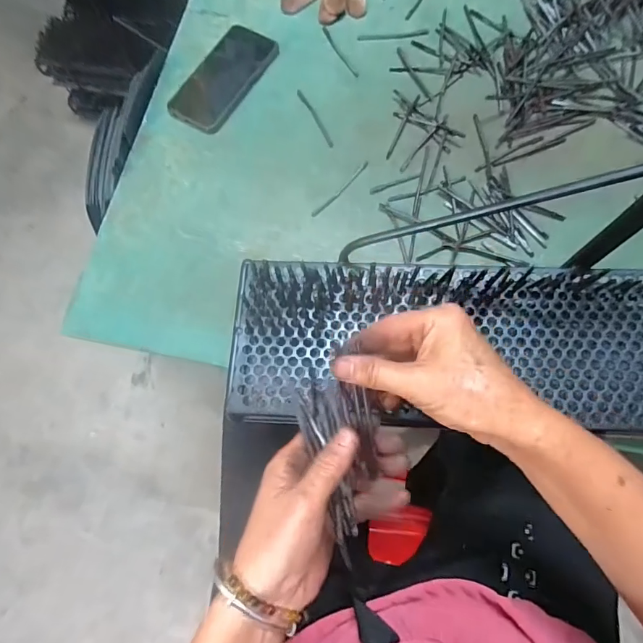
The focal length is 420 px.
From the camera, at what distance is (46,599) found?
0.940 metres

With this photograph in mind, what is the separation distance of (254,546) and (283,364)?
5.67 inches

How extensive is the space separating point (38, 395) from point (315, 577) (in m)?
1.056

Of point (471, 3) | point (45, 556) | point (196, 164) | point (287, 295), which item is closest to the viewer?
point (287, 295)

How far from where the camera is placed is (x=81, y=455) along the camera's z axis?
1021mm

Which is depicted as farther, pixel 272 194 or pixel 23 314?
pixel 23 314

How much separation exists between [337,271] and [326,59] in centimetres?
37.2

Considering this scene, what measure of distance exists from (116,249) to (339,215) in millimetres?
265

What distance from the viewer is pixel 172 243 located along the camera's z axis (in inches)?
19.50

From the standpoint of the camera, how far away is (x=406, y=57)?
1.864 feet

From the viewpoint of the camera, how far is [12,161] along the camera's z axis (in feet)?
4.536

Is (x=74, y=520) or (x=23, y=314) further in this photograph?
(x=23, y=314)

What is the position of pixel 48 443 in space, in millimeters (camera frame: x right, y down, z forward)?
(-671, 299, 1039)

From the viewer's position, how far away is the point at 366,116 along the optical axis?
0.545 m

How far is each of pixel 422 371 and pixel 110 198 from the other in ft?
1.483

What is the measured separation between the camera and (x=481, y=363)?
0.819ft

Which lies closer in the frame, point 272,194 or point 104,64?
point 272,194

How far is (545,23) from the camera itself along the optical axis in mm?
570

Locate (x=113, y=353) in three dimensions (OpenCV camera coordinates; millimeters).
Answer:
(-525, 81, 1067)

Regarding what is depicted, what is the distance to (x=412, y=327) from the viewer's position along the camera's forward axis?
27.6 centimetres

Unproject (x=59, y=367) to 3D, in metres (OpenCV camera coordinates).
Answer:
(-0.664, 0.117, 1.074)

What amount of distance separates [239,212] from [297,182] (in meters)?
0.081

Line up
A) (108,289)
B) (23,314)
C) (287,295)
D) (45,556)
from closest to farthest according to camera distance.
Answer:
(287,295) → (108,289) → (45,556) → (23,314)
